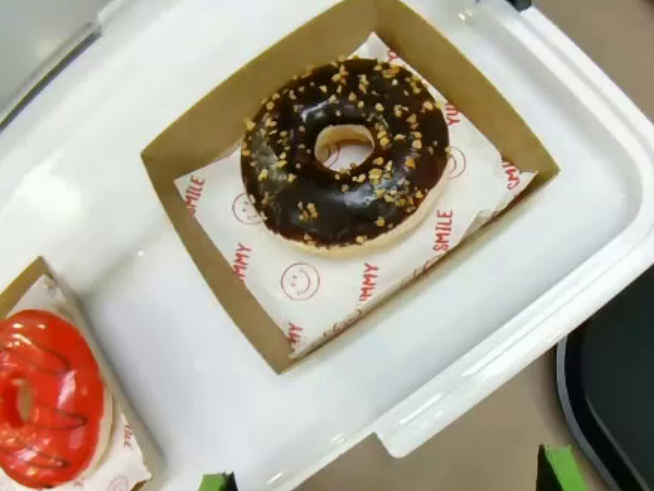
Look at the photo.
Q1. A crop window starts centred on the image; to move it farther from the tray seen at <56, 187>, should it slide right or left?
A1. Right

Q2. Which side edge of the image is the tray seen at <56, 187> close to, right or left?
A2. Left

